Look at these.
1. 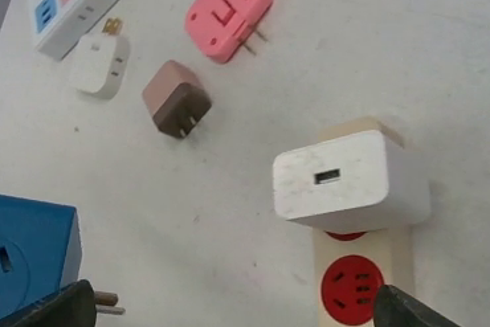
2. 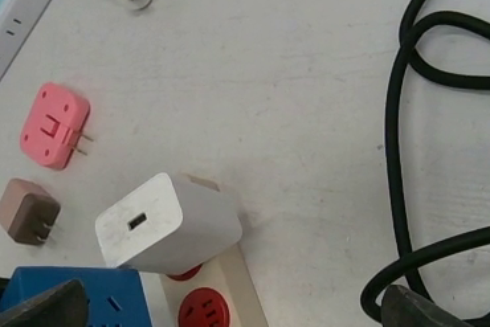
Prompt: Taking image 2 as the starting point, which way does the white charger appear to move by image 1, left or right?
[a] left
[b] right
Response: b

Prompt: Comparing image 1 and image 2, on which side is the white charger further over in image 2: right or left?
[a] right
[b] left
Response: b

